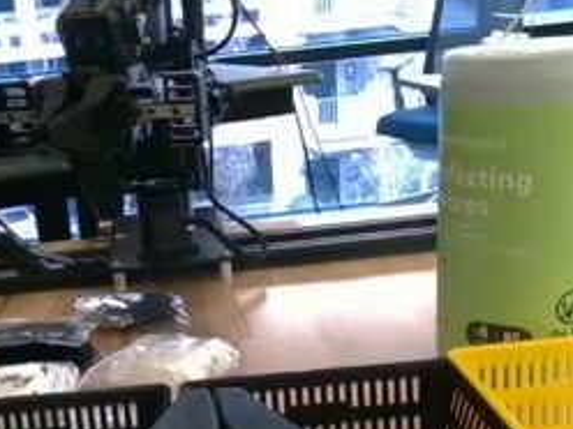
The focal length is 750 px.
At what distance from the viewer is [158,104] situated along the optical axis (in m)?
0.585

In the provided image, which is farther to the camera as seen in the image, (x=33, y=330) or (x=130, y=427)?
(x=33, y=330)

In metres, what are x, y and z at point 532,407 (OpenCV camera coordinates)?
(0.138, 0.111, 0.451)

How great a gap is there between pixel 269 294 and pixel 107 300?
14.9 cm

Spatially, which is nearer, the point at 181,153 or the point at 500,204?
the point at 500,204

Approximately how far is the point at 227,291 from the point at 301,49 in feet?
10.257

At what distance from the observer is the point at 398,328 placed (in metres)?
0.616

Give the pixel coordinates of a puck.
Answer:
[24,379]

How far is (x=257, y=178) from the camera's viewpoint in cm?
384.2

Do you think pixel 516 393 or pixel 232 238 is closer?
pixel 516 393

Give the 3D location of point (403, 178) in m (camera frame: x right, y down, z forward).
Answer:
(0.541, -0.163, 3.848)

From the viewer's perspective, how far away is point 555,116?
46.3 centimetres

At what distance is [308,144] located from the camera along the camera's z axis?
3754mm

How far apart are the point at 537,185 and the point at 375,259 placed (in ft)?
1.076

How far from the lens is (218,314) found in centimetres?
65.9

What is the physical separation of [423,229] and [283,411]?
449 millimetres

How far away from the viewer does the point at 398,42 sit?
3.759 metres

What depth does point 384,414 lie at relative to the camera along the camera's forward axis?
1.402 feet
